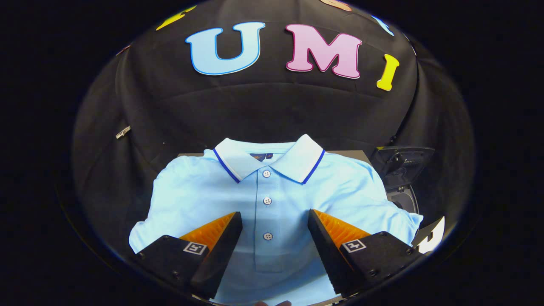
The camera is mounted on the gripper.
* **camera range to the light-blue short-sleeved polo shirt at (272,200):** 15 cm.
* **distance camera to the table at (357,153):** 25 cm.
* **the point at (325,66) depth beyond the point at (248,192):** 29 cm.
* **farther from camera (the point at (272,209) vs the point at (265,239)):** The point at (272,209).
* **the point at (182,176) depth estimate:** 18 cm.
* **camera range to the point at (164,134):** 61 cm.
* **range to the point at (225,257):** 7 cm.
